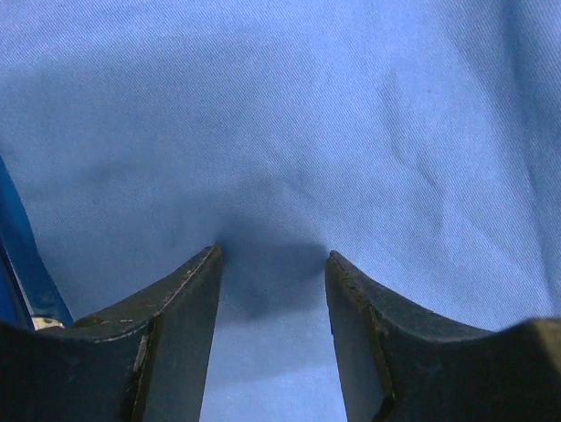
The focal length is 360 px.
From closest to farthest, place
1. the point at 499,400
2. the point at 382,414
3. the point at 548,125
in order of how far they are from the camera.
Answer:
the point at 499,400
the point at 382,414
the point at 548,125

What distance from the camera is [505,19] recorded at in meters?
0.130

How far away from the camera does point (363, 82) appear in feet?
0.441

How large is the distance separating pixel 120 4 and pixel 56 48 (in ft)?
0.091

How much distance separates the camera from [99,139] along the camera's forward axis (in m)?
0.133

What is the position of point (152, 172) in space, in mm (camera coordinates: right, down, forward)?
(-50, -15, 139)

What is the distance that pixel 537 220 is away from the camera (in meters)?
0.158

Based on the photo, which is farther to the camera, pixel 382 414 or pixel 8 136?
pixel 8 136

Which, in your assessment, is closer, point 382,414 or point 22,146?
point 382,414

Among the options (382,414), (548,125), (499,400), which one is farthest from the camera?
(548,125)

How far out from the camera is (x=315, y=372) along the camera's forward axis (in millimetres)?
174

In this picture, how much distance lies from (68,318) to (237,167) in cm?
10.1

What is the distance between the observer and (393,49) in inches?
5.18

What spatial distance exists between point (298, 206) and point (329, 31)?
6.6 cm

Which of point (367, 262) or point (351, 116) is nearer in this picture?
point (351, 116)

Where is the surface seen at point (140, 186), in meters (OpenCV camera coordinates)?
(-0.055, -0.010, 0.140)

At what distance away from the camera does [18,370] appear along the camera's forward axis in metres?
0.039

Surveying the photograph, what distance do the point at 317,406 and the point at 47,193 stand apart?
0.523ft

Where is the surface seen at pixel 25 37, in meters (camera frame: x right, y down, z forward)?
(-0.088, -0.060, 0.121)

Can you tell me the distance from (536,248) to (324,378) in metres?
0.116

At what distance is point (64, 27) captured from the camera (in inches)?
4.77

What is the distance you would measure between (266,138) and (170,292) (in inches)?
2.77

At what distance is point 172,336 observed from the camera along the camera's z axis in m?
0.082
